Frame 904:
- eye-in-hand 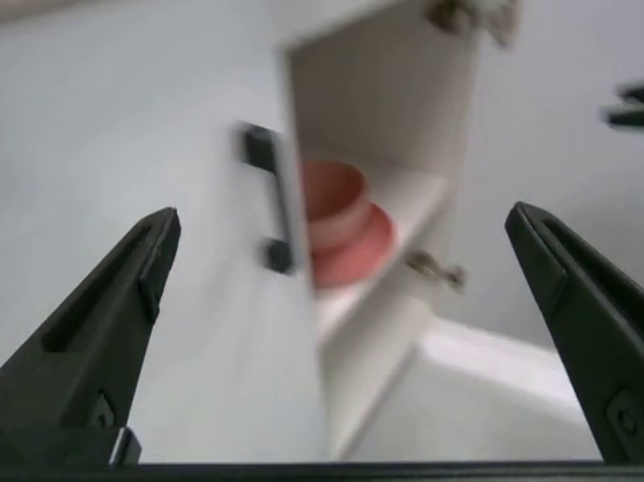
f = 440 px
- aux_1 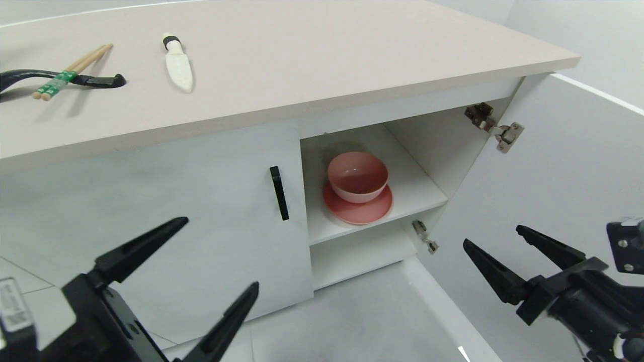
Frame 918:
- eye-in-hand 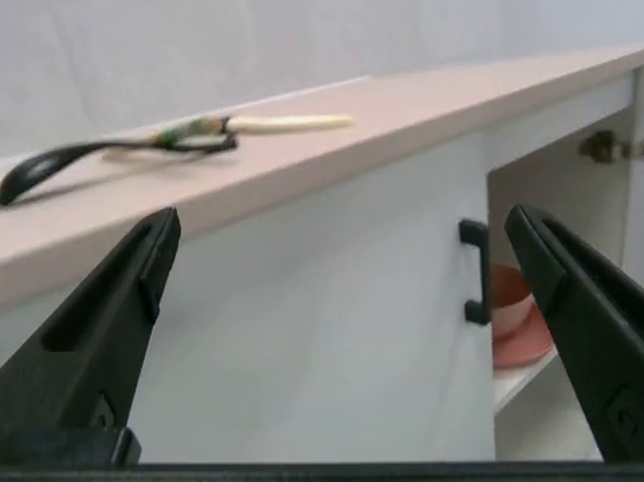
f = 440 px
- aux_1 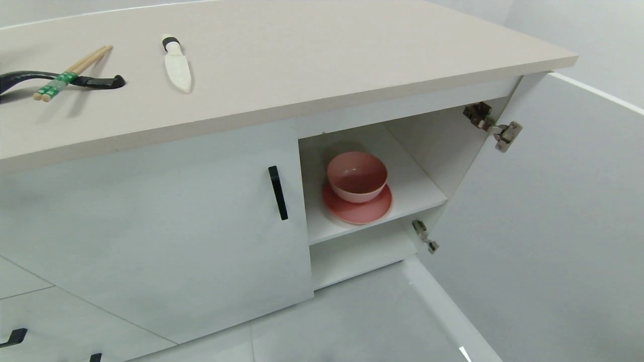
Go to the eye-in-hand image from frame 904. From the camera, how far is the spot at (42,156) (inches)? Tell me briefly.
Approximately 5.2 inches.
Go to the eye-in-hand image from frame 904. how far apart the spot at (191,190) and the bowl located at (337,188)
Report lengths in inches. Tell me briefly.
17.0 inches
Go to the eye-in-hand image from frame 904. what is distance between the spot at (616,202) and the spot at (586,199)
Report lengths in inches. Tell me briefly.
Approximately 1.4 inches.
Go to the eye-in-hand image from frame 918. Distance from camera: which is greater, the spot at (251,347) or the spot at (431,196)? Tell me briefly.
It would be the spot at (431,196).
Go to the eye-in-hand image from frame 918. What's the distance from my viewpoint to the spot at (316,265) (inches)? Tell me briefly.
Roughly 9.4 inches.
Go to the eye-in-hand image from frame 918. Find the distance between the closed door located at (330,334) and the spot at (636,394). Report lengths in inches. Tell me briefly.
They're about 7.6 inches apart.
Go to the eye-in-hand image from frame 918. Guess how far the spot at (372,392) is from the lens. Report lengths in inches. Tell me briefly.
Maybe 12.0 inches.
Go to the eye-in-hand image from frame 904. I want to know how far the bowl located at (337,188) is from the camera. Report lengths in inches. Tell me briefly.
Somewhere near 24.1 inches.
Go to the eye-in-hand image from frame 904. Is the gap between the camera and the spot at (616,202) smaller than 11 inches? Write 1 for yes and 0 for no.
0
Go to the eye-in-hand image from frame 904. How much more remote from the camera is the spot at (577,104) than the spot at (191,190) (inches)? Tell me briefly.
The spot at (577,104) is farther by 14.5 inches.
